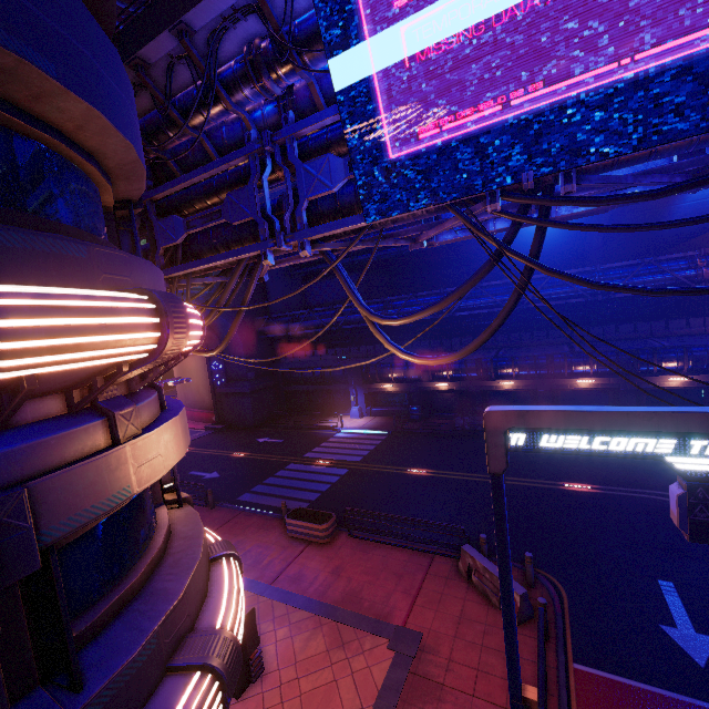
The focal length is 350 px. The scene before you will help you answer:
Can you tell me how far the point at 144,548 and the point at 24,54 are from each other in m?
6.26

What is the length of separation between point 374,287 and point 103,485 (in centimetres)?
3576

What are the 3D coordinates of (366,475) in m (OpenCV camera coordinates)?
(0.69, 7.18, 20.98)

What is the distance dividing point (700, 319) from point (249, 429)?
35.3 m

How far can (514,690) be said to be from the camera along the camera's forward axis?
19.1 feet

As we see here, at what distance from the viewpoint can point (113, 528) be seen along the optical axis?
4797 millimetres

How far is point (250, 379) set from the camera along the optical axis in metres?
35.3

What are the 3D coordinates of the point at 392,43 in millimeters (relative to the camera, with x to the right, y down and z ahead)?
(598, -4859, 5543)

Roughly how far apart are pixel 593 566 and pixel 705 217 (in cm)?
1169

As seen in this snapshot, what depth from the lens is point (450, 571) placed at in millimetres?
12180

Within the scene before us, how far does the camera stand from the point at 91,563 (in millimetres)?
4449

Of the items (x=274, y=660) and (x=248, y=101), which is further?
(x=274, y=660)

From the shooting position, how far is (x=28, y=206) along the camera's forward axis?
4.14m

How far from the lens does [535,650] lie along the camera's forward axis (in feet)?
29.7

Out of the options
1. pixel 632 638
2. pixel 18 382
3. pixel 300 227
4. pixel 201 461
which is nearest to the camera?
pixel 18 382

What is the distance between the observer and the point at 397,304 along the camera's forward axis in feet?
99.2

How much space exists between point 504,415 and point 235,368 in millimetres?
33281

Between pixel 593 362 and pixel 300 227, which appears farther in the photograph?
pixel 593 362

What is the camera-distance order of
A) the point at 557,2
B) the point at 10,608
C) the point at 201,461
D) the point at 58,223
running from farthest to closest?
the point at 201,461 > the point at 557,2 > the point at 58,223 > the point at 10,608

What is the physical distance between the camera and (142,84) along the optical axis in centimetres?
858

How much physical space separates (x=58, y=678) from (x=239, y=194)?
338 inches

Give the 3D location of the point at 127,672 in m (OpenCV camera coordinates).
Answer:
(-2.53, 3.55, 3.95)
